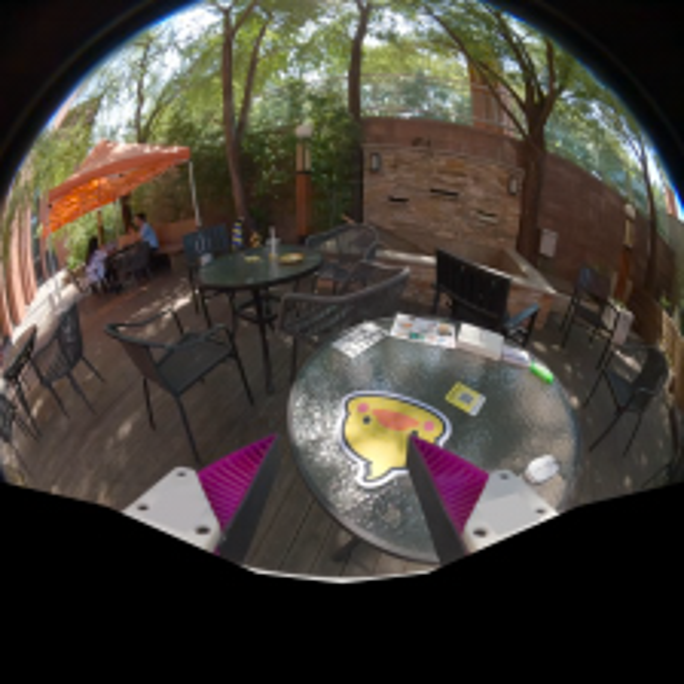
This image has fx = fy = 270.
Question: Is the separation between the round grey metal table seen at (514, 429) and the camera under 0.68 feet?
Answer: no

Question: How far does the camera sit from the brick wall seen at (459, 184)? Roughly is fine. Spell it out.
Answer: eleven feet

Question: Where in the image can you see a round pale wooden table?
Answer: not visible

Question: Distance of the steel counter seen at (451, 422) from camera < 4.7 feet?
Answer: not in view

